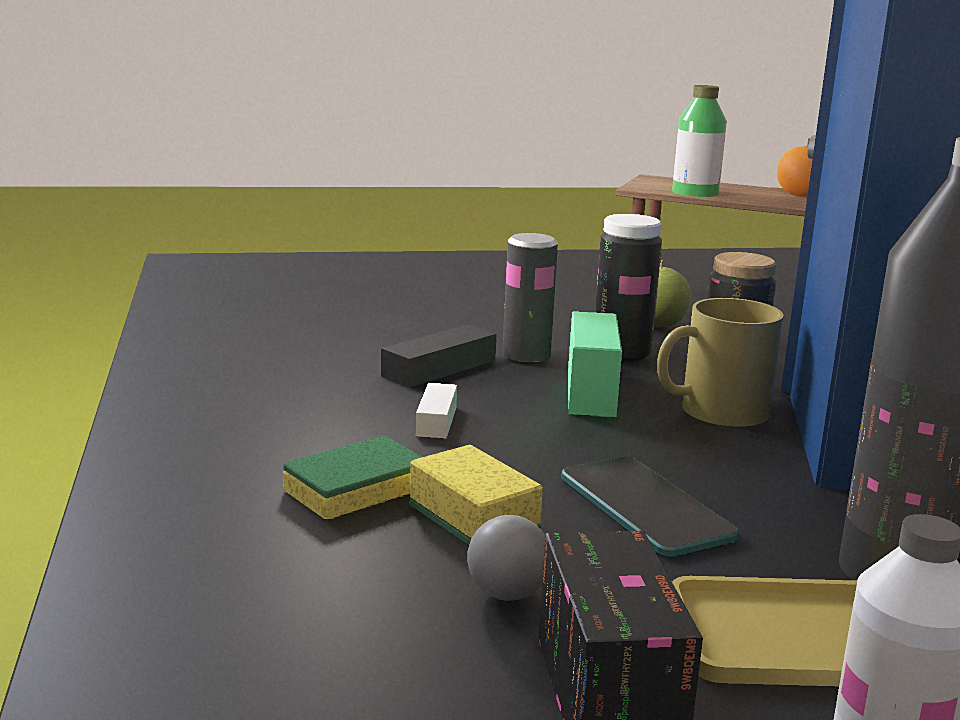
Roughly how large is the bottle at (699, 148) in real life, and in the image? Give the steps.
Real size ≈ 13.2 cm
Edge pixels: (695, 196), (706, 85)
Apparent size = √((706 − 695)² + (196 − 85)²) = 112 px
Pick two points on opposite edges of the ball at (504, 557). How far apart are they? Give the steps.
Real size ≈ 5.5 cm
Edge pixels: (502, 599), (508, 515)
Apparent size = √((508 − 502)² + (599 − 515)²) = 84 px
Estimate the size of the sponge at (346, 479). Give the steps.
Real size ≈ 9.7 cm
Edge pixels: (291, 495), (410, 462)
Apparent size = √((410 − 291)² + (495 − 462)²) = 123 px
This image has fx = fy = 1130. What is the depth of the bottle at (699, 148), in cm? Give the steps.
Depth = focal length × real size ÷ apparent size = 1130 × 13.2 ÷ 112 = 133.2 cm
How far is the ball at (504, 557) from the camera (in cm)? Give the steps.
Depth = focal length × real size ÷ apparent size = 1130 × 5.5 ÷ 84 = 74.0 cm
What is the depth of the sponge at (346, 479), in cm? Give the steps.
Depth = focal length × real size ÷ apparent size = 1130 × 9.7 ÷ 123 = 89.1 cm
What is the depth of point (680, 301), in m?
1.321
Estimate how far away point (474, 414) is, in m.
1.073
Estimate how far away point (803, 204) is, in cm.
134.7
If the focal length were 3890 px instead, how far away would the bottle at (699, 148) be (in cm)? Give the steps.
Depth = focal length × real size ÷ apparent size = 3890 × 13.2 ÷ 112 = 458.5 cm
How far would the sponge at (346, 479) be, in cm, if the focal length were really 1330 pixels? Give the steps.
Depth = focal length × real size ÷ apparent size = 1330 × 9.7 ÷ 123 = 104.9 cm
